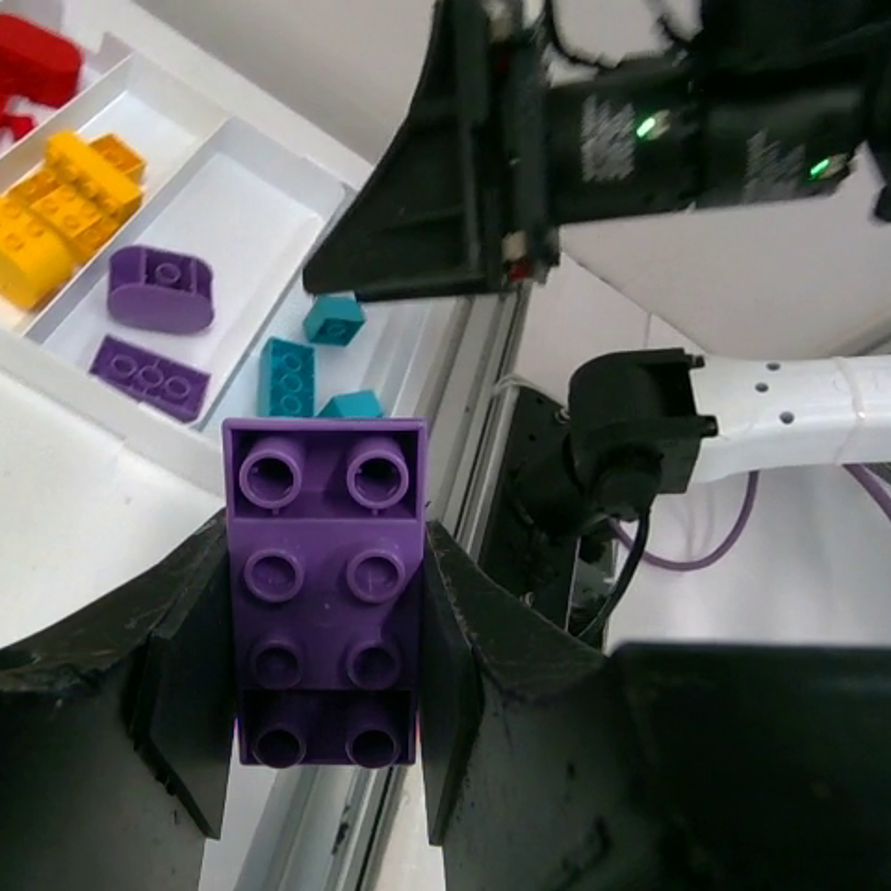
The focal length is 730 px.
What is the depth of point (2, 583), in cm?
35.3
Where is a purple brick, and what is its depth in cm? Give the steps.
Location: (160, 288)
Opposite edges: (155, 328), (167, 251)
Apparent size = √((167 − 155)² + (328 − 251)²) = 78 px
Physical size ≈ 4.7 cm
Depth = focal length × physical size / apparent size = 730 × 4.7 / 78 = 44.0 cm
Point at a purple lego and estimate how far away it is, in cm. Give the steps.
Location: (325, 492)
Opposite edges: (325, 420), (325, 763)
Apparent size = 763 − 420 = 343 px
Physical size ≈ 6.1 cm
Depth = focal length × physical size / apparent size = 730 × 6.1 / 343 = 13.0 cm
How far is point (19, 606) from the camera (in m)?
0.351
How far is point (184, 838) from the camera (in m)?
0.098
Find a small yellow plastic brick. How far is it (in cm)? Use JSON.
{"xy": [2, 245], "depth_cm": 39.0}
